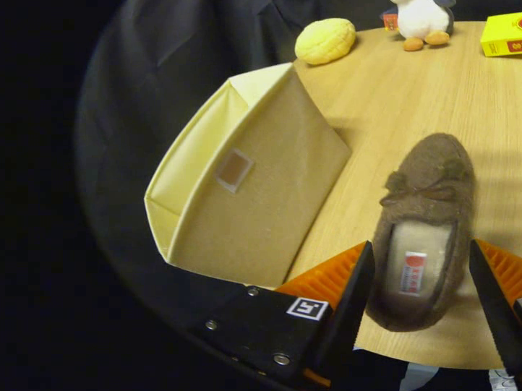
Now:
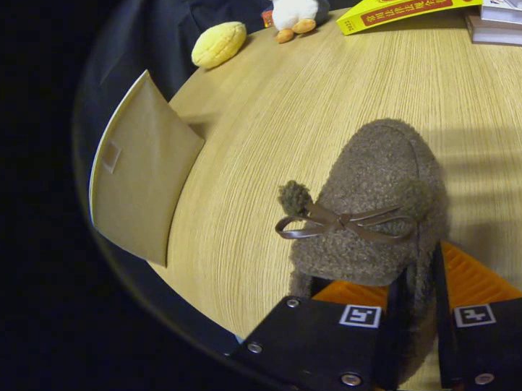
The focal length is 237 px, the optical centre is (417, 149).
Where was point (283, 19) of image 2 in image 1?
[412, 27]
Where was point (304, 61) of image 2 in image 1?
[453, 77]
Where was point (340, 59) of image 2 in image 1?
[496, 84]
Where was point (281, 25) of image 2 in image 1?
[409, 33]
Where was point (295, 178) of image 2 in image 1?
[495, 202]
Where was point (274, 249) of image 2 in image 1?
hidden
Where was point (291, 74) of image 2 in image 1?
[447, 92]
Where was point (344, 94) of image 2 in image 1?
[520, 124]
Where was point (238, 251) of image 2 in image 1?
hidden
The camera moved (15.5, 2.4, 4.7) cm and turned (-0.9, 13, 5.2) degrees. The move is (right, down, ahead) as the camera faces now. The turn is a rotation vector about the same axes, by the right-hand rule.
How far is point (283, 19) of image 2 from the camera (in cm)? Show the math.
Match in image 1: (412, 27)
Lens distortion: too large to triangulate
Depth by eye ≈ 37.9 cm
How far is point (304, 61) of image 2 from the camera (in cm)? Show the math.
Match in image 1: (453, 77)
Lens distortion: too large to triangulate
Depth by eye ≈ 34.7 cm
